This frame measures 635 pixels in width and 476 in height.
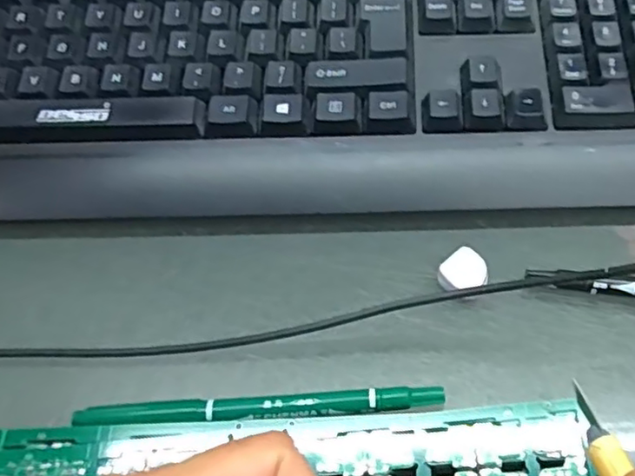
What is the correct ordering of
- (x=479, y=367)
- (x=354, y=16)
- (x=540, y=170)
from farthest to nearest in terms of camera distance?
(x=354, y=16) → (x=540, y=170) → (x=479, y=367)

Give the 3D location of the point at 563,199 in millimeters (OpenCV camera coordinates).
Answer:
(111, -17, 267)

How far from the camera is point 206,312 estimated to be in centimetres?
27.5

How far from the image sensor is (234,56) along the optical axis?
308mm

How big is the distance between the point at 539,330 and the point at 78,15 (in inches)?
10.50

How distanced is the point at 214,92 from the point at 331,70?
54mm

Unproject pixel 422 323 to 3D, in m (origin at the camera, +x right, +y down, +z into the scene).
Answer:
(0.046, 0.036, 0.257)

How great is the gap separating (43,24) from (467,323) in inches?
9.85

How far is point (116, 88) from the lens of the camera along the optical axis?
1.014 feet

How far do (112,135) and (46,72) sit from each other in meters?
0.05

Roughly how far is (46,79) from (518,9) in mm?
226

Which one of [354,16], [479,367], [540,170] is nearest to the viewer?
[479,367]

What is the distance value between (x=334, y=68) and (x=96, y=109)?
0.11 meters

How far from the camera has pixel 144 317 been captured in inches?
10.94

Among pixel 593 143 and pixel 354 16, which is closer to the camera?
pixel 593 143

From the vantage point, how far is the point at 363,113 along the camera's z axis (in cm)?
28.5

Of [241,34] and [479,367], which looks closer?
[479,367]

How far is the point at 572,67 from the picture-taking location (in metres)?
0.28

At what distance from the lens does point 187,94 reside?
11.89 inches

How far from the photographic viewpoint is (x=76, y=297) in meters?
0.29

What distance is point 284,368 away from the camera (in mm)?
256

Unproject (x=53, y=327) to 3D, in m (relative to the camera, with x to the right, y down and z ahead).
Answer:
(-0.109, 0.039, 0.282)

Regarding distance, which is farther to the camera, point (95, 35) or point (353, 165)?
point (95, 35)
